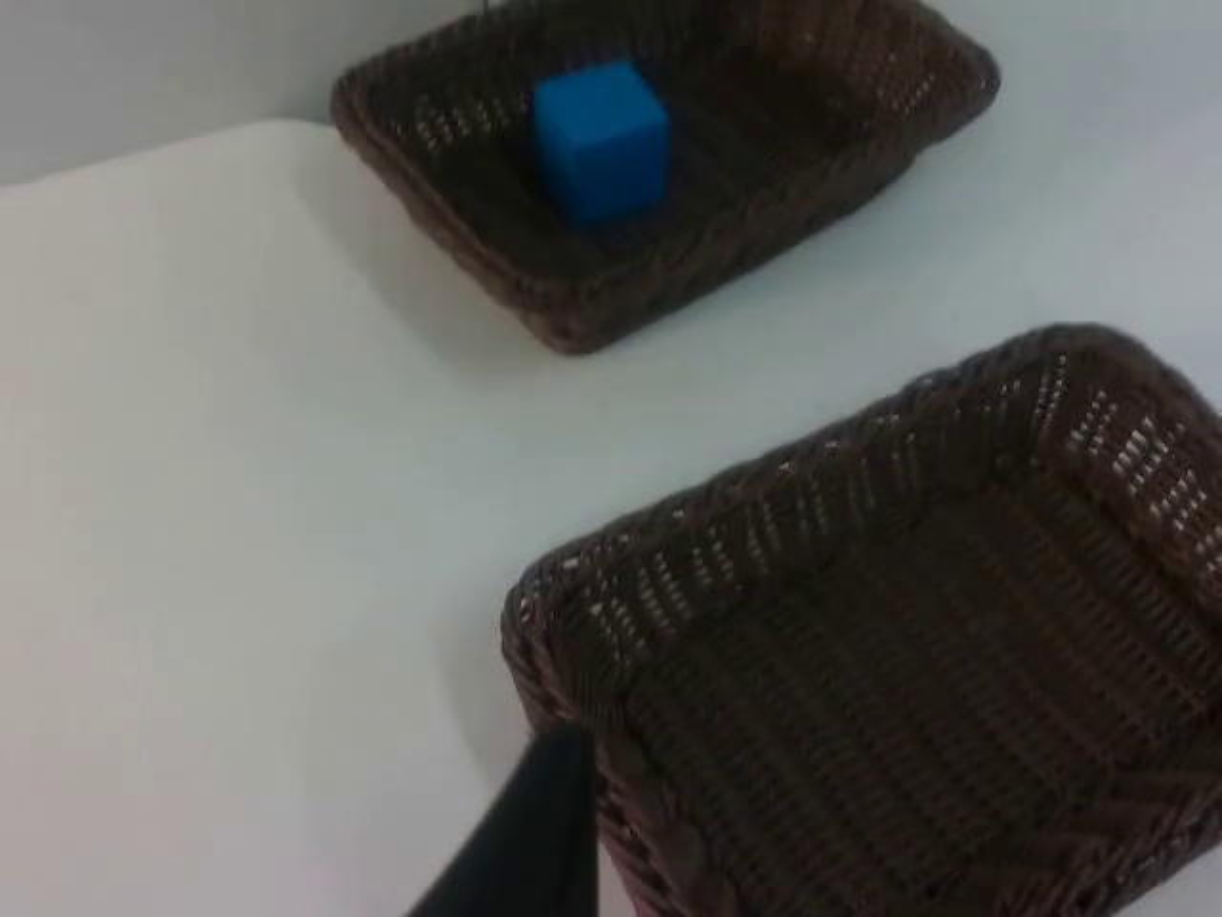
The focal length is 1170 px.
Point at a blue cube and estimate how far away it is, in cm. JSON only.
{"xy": [600, 119], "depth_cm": 54.7}
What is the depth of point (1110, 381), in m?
0.483
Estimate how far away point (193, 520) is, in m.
0.495
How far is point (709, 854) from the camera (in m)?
0.406
